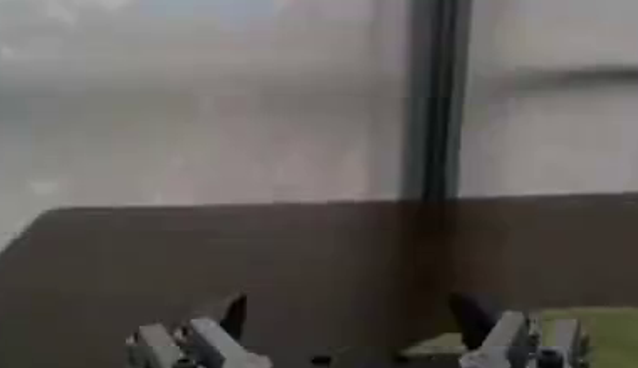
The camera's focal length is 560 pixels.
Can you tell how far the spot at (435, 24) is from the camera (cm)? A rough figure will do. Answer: Roughly 84cm.
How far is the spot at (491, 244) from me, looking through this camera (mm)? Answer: Roughly 558mm.
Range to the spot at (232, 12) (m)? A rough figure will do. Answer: Roughly 0.79m.
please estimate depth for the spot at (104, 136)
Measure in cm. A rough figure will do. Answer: Roughly 82cm.
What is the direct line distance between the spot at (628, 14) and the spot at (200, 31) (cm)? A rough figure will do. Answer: Roughly 67cm.
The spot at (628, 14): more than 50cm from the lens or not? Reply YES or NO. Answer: YES.
